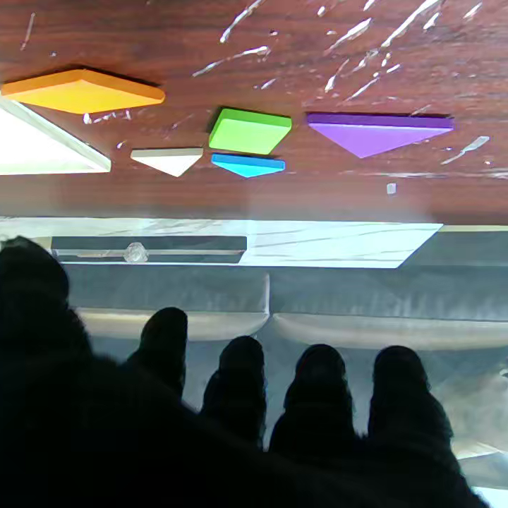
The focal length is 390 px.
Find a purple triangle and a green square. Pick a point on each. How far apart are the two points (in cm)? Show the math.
Purple triangle: at (367, 135), depth ≈ 26.2 cm
Green square: at (248, 131), depth ≈ 26.5 cm
Difference across the image ≈ 8.1 cm
Depth difference = 26.5 - 26.2 = 0.3 cm
Total distance = sqrt(difference across the image^2 + depth difference^2) = sqrt(8.1^2 + 0.3^2) = 8.1 cm
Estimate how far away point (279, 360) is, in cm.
64.3
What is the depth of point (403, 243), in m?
0.62
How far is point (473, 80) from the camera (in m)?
0.20
